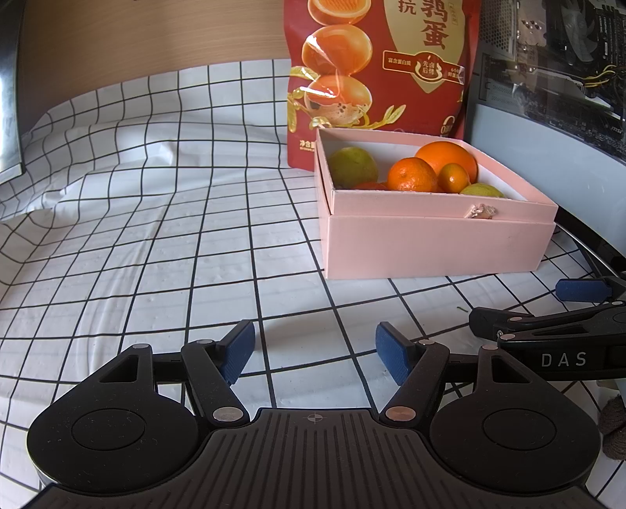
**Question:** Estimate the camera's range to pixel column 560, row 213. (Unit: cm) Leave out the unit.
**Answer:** 23.7

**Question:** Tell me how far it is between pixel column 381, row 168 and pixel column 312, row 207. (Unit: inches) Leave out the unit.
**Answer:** 4.3

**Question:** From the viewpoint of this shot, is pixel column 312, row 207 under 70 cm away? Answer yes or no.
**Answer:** yes

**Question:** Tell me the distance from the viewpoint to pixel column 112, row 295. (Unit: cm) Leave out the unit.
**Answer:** 18.6

